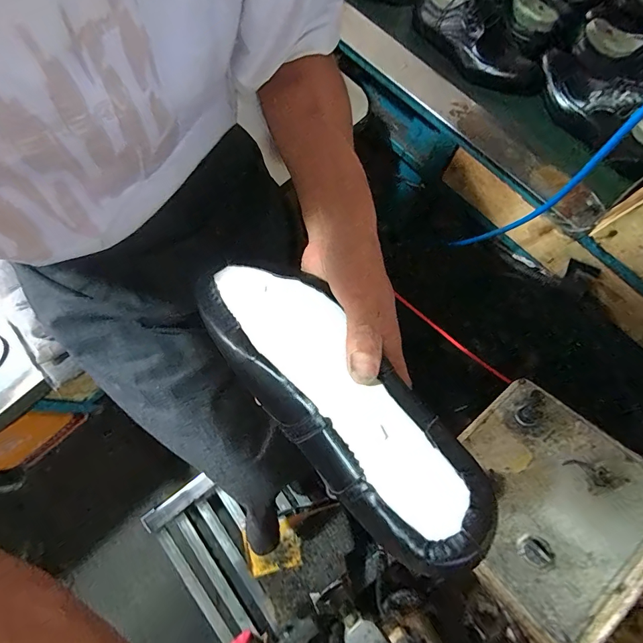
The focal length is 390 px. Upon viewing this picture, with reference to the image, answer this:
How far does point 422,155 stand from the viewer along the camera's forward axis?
2.771 ft

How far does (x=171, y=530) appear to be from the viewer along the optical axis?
0.964m

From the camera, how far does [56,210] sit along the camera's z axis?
0.318 m

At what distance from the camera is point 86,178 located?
310mm

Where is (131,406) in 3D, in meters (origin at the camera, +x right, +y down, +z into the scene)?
(-0.251, 0.111, 0.512)

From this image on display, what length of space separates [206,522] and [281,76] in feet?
3.245

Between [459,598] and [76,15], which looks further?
[459,598]

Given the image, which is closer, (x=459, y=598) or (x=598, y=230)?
(x=598, y=230)

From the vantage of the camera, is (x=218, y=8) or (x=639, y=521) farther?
(x=639, y=521)

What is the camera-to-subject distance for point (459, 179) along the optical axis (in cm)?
80.2

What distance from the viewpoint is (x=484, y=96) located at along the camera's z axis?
75.6 centimetres

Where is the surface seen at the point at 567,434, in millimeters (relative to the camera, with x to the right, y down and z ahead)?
(324, 149, 523)

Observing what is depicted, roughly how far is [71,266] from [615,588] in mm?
726

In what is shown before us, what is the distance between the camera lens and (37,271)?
0.461 meters

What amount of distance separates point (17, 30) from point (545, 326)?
0.965 meters

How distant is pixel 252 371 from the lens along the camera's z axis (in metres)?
0.286

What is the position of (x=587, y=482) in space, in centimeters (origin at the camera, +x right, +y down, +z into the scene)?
(32.9, 19.8, 49.3)

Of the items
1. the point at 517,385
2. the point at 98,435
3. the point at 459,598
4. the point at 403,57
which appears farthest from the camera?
the point at 98,435

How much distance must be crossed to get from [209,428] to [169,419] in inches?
2.06

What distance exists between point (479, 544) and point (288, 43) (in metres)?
0.402

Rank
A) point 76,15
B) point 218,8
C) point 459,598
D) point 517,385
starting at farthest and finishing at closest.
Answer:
point 459,598, point 517,385, point 218,8, point 76,15

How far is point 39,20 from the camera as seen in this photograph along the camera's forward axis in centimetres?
18.5

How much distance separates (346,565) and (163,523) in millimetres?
461
